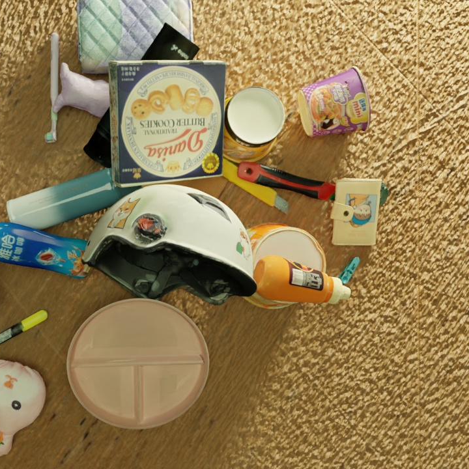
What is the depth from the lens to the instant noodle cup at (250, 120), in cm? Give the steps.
Opposite edges: (254, 86), (254, 161)
Physical size across the view: about 12.5 cm
Apparent size = 161 - 86 = 75 px
Focal length: about 600 px
Distance = focal length * physical size / apparent size = 600 * 12.5 / 75 = 100.0 cm
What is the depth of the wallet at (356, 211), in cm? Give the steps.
Opposite edges: (356, 178), (356, 245)
Physical size across the view: about 11.6 cm
Apparent size = 245 - 178 = 67 px
Distance = focal length * physical size / apparent size = 600 * 11.6 / 67 = 103.9 cm
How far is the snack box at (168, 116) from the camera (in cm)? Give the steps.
Opposite edges: (167, 60), (167, 182)
Physical size across the view: about 18.7 cm
Apparent size = 182 - 60 = 122 px
Distance = focal length * physical size / apparent size = 600 * 18.7 / 122 = 92.0 cm
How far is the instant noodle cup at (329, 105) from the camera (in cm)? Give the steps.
Opposite edges: (297, 101), (370, 101)
Physical size across the view: about 12.2 cm
Apparent size = 370 - 297 = 73 px
Distance = focal length * physical size / apparent size = 600 * 12.2 / 73 = 100.3 cm
